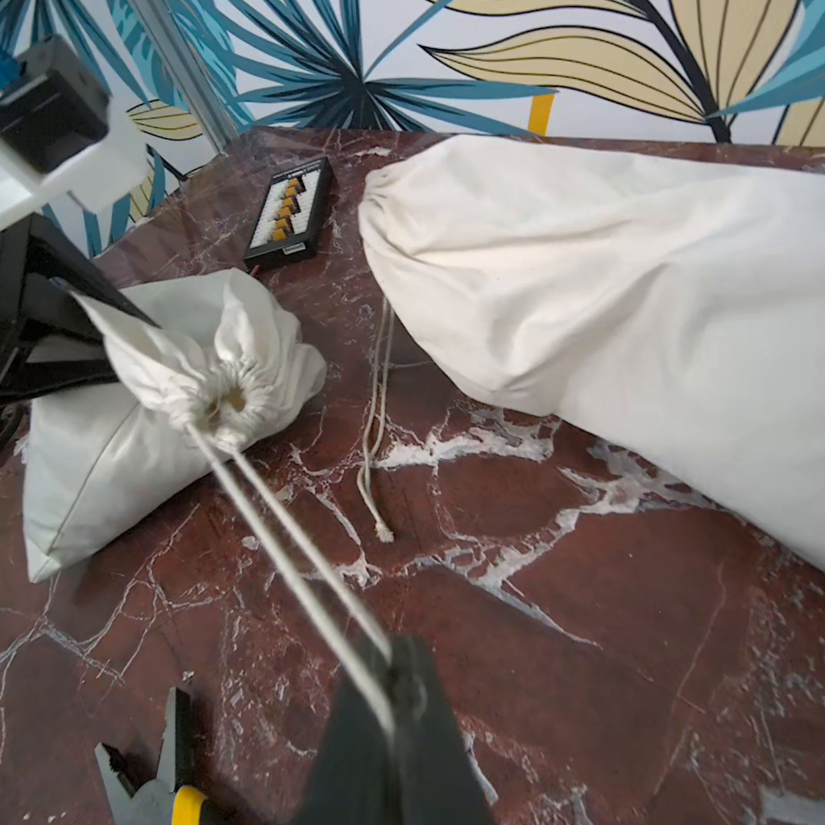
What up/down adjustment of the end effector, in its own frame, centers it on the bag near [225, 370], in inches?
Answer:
down by 1.6 in
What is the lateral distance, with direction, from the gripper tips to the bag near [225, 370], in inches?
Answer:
left by 3.3 in
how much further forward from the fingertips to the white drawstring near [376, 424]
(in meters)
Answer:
0.222 m
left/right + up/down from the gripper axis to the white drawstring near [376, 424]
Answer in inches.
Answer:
left by 0.4 in, down by 3.9 in
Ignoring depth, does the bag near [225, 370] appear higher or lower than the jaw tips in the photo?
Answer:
higher
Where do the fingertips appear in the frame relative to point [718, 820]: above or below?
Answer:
above
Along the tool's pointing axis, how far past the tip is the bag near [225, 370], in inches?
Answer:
7.0 in
